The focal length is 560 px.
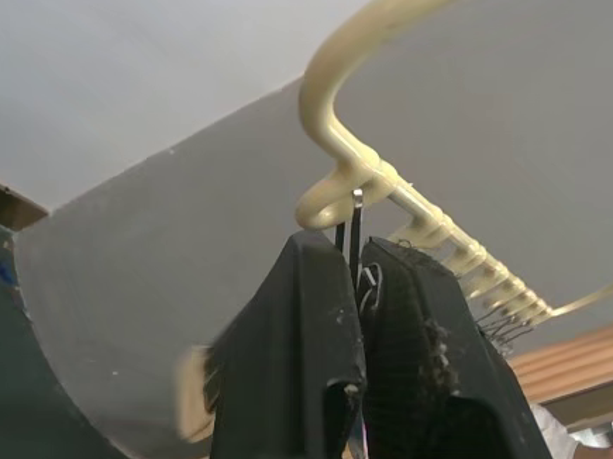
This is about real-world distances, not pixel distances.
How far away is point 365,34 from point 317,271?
3.4 centimetres

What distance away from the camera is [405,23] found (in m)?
0.077

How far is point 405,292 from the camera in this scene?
78mm

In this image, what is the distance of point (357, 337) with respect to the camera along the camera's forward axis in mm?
69

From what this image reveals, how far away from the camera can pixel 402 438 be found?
67mm

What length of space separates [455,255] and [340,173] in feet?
0.203

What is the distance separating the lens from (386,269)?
83 millimetres

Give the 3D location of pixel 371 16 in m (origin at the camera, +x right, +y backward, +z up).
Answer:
(0.009, -0.077, 0.030)

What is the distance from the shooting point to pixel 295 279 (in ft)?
0.247

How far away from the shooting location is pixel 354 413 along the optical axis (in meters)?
0.065

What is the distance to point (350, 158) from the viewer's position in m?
0.096

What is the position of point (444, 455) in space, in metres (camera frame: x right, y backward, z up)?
(0.016, -0.065, -0.026)

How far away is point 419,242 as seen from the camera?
0.448 ft

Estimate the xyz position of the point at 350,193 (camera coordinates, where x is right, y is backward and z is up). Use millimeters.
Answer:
(8, -102, 7)

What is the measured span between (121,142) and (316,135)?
0.932 meters
